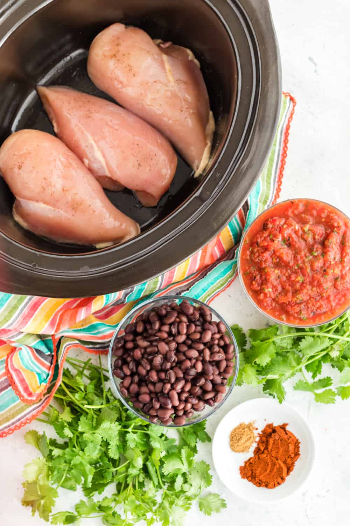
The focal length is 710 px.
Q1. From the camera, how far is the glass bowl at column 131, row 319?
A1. Somewhere near 74.2 cm.

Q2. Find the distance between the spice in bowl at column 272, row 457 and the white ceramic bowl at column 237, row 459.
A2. Straight line: 3.7 cm.

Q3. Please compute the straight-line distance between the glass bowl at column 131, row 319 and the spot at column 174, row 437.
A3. Roughly 13.7 cm.

